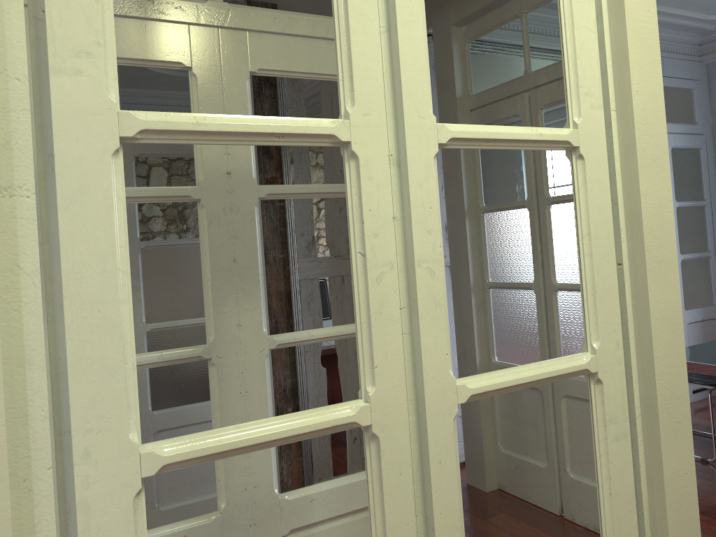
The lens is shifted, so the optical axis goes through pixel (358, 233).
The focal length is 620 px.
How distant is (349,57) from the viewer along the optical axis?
970 mm

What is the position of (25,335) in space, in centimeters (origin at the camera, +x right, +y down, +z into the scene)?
(-39, 12, 73)

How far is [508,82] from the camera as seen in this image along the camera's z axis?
3303mm

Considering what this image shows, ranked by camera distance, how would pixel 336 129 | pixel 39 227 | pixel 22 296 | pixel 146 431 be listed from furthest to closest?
pixel 146 431, pixel 39 227, pixel 336 129, pixel 22 296

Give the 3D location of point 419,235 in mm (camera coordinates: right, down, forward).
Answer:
(100, 3, 1010)

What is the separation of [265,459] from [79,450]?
3.50 ft

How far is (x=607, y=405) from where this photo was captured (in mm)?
1199

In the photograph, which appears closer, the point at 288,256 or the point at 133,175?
the point at 133,175

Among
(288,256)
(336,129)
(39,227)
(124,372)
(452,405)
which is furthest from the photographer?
(288,256)

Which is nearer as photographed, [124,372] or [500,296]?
[124,372]

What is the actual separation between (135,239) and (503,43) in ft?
7.12

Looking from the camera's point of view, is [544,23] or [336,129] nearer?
[336,129]

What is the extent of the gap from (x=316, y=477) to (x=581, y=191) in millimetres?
2767

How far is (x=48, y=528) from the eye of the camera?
2.41ft

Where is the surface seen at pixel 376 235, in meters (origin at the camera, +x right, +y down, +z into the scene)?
(0.03, 0.00, 0.97)

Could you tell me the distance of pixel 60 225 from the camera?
0.76m

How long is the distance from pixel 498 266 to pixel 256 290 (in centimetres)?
200

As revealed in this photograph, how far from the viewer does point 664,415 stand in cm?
122

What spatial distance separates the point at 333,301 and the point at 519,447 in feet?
4.27

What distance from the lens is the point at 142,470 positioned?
0.79 m

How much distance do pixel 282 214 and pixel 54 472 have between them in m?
2.10

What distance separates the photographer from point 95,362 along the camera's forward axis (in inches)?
30.2

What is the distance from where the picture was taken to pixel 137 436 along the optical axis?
793 millimetres
